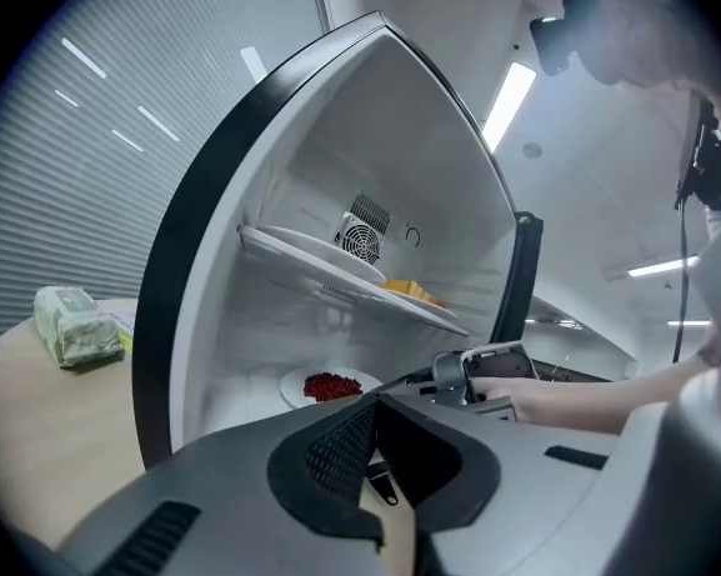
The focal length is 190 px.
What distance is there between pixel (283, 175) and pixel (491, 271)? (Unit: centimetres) Somewhere around 39.0 cm.
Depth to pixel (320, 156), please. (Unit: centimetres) I'd estimate 29.0 cm.
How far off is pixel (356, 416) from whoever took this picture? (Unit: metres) Approximately 0.079 m.
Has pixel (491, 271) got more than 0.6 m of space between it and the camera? nope
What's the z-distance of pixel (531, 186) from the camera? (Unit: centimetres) Somewhere near 184.9 cm.
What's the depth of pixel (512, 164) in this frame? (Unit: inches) About 72.8 in from the camera.
